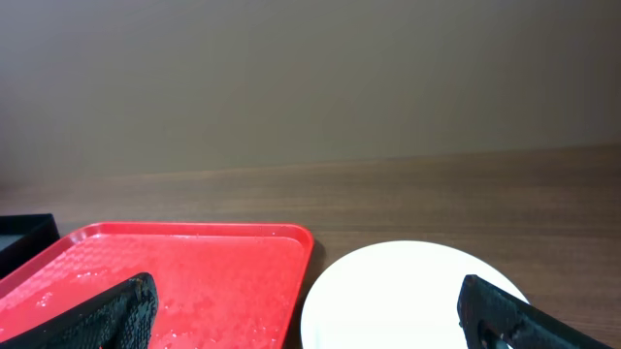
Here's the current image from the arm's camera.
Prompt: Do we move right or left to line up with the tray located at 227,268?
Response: left

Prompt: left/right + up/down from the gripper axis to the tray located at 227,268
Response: left by 0.099 meters, then down by 0.193 meters

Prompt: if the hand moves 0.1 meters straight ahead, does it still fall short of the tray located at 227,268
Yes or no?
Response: yes

